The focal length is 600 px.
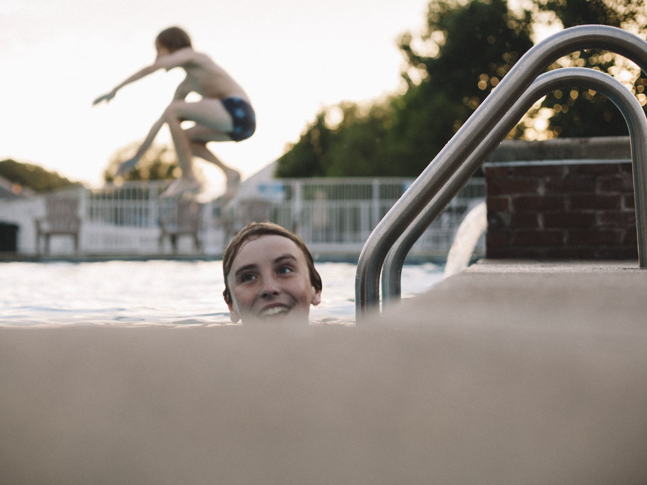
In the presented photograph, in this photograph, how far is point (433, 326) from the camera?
602 mm

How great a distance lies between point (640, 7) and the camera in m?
14.7

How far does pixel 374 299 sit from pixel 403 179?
55.0ft

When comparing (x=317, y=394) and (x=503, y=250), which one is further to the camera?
(x=503, y=250)

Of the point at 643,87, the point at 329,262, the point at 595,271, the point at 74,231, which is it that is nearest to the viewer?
the point at 595,271

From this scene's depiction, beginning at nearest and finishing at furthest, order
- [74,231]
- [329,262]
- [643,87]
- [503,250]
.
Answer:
[503,250] < [643,87] < [329,262] < [74,231]

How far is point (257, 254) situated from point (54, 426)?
1.83 m

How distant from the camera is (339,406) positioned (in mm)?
499

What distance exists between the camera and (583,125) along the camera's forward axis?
1770 centimetres

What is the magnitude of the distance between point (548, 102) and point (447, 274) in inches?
568

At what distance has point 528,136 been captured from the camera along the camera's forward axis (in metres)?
22.5

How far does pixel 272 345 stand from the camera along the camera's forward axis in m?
0.55

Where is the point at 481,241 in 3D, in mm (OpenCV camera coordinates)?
(4158, -16, 16015)

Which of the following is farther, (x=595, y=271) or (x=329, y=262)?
(x=329, y=262)

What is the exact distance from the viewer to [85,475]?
1.58 ft

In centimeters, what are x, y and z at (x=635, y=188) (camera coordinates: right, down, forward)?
(94, -16, 183)

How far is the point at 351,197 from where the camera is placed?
17928mm

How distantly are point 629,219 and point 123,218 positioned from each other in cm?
1663

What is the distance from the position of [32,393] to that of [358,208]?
17.2 meters

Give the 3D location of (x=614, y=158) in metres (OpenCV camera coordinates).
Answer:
(1.59, -0.46, 3.34)

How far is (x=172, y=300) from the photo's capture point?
5.57 m

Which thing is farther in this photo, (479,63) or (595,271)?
(479,63)

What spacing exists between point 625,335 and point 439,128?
28.7m
